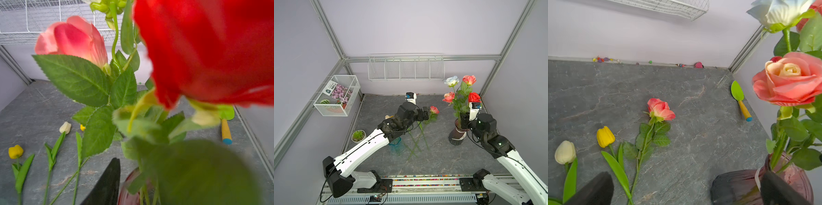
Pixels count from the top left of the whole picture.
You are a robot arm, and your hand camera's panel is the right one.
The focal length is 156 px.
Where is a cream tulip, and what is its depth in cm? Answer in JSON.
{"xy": [565, 152], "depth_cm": 32.5}
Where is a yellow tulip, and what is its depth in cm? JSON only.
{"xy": [605, 136], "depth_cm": 36.9}
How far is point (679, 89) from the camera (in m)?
0.60
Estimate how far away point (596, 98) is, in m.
0.45
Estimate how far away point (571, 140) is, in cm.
36.9
